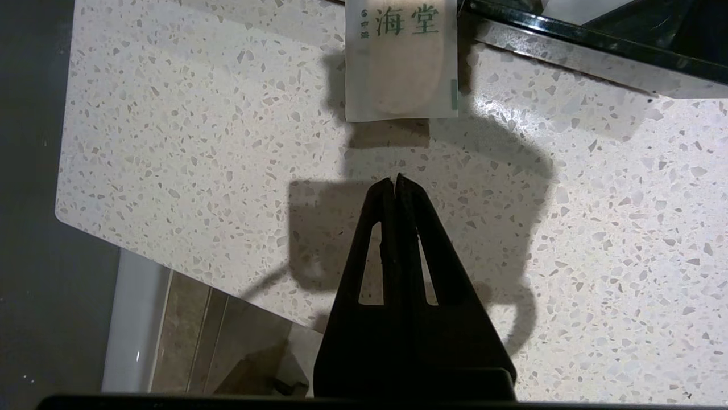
Give me the depth of the spot at (132,65). Report lengths in inches. A rough figure will do. Number only.
7
The spot at (396,40) from the spot at (221,95), distance in inches? A rough figure will do. Number only.
4
How far is the spot at (439,172) from where the picture was taken in inches? A rough figure will do. Number only.
7
If I'm looking through this camera, how far away is the spot at (705,192) in inches? A rough figure will do. Number only.
6
